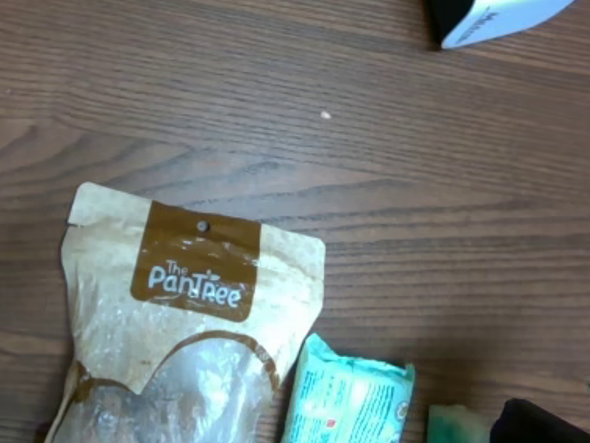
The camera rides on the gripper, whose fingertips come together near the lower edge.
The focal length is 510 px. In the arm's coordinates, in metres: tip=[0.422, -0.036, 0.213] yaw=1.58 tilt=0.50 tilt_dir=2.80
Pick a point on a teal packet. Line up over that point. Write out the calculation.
Teal packet: pixel (351, 396)
Where the gripper would land: (157, 313)
Gap right in the picture ≈ 0.116 m
Gap up in the picture ≈ -0.052 m
Picture right, in the arm's axes = (cos(yaw), sin(yaw)) = (cos(1.58), sin(1.58)) = (-0.009, 1.000)
Picture up, in the arm's axes = (-sin(yaw), cos(yaw)) = (-1.000, -0.009)
Move = gap right × picture right + gap up × picture up = 0.116 × (-0.009, 1.000) + (-0.052) × (-1.000, -0.009) = (0.051, 0.116) m
Target = tip + move = (0.422, -0.036) + (0.051, 0.116) = (0.473, 0.080) m
Distance to move = √(0.051² + 0.116²) = 0.127 m
Lined up already (within 0.02 m)? 0.127 ≥ 0.02, so no
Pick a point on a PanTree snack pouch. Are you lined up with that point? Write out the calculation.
PanTree snack pouch: pixel (197, 285)
Where the gripper would land: (157, 313)
Gap right in the picture ≈ 0.022 m
Gap up in the picture ≈ 0.015 m
Picture right, in the arm's axes = (cos(yaw), sin(yaw)) = (cos(1.58), sin(1.58)) = (-0.009, 1.000)
Picture up, in the arm's axes = (-sin(yaw), cos(yaw)) = (-1.000, -0.009)
Move = gap right × picture right + gap up × picture up = 0.022 × (-0.009, 1.000) + 0.015 × (-1.000, -0.009) = (-0.015, 0.022) m
Target = tip + move = (0.422, -0.036) + (-0.015, 0.022) = (0.407, -0.014) m
Distance to move = √((-0.015)² + 0.022²) = 0.027 m
Lined up (within 0.02 m)? 0.027 ≥ 0.02, so no
